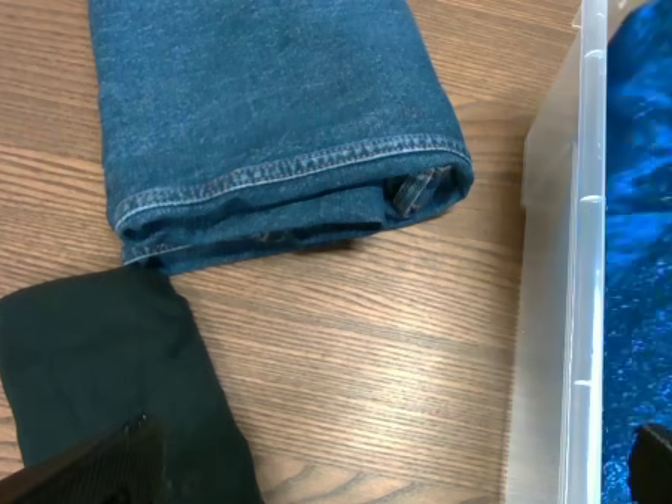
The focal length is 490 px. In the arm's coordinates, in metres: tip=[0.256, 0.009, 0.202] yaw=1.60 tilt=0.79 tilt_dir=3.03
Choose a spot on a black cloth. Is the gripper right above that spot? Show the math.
Black cloth: pixel (112, 389)
Where the gripper would land: (345, 433)
Offset right in the picture ≈ -0.124 m
Offset up in the picture ≈ 0.021 m
Picture right, in the arm's axes = (cos(yaw), sin(yaw)) = (cos(1.60), sin(1.60)) = (-0.029, 1.000)
Picture up, in the arm's axes = (-sin(yaw), cos(yaw)) = (-1.000, -0.029)
Move = offset right × picture right + offset up × picture up = -0.124 × (-0.029, 1.000) + 0.021 × (-1.000, -0.029) = (-0.017, -0.125) m
New position = tip + move = (0.256, 0.009) + (-0.017, -0.125) = (0.239, -0.116) m
Distance to move = √((-0.017)² + (-0.125)²) = 0.126 m
Lined up (within 0.02 m)? 0.126 ≥ 0.02, so no
